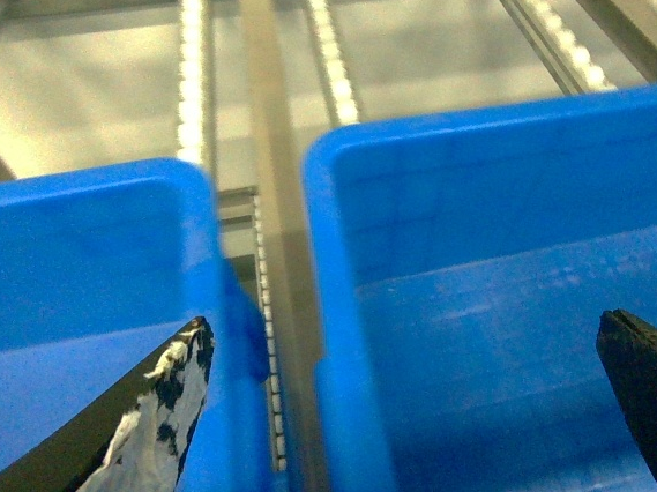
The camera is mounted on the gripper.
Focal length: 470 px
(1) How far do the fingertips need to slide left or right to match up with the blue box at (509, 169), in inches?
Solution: 2.9in to the right.
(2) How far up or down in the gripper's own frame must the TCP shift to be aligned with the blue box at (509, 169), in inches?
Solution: 1.6in down.
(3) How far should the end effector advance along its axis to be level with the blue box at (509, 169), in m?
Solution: 0.184m.
